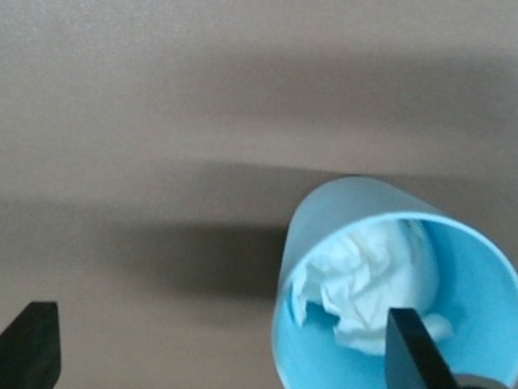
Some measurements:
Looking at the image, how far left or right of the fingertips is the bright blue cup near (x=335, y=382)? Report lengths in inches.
right by 1.4 inches
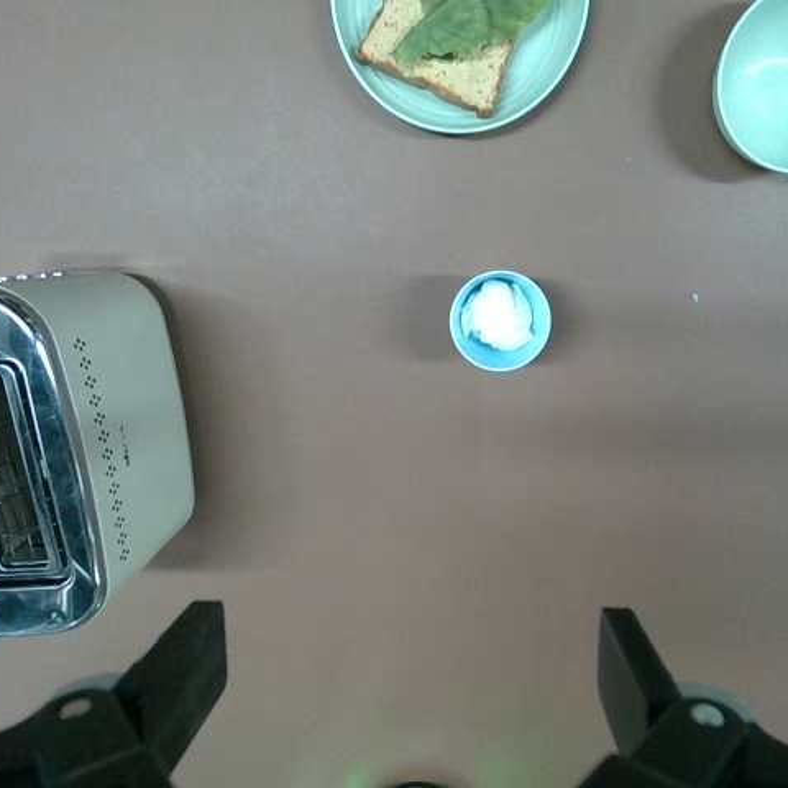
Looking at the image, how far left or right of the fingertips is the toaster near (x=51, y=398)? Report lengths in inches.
left by 9.9 inches
